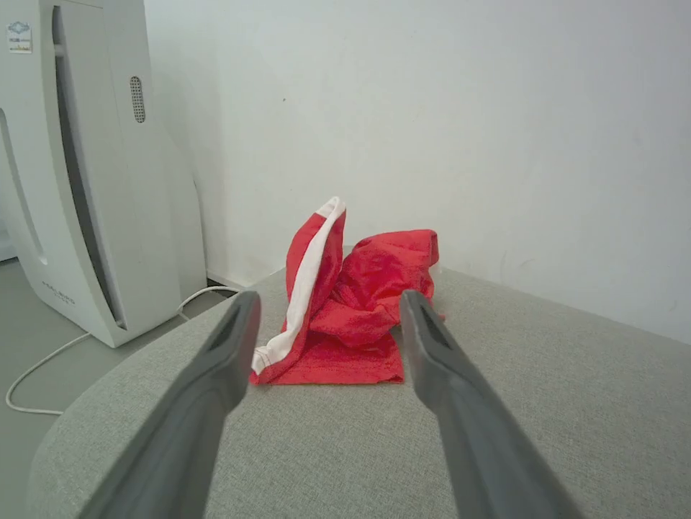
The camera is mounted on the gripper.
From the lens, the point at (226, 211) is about 1.01 m away.
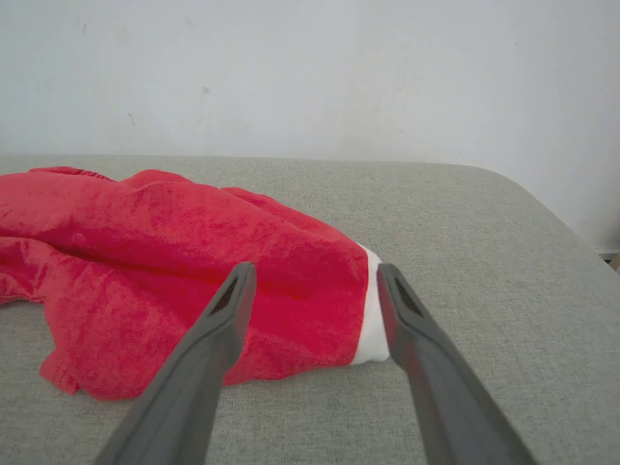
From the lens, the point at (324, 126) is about 0.53 m away.
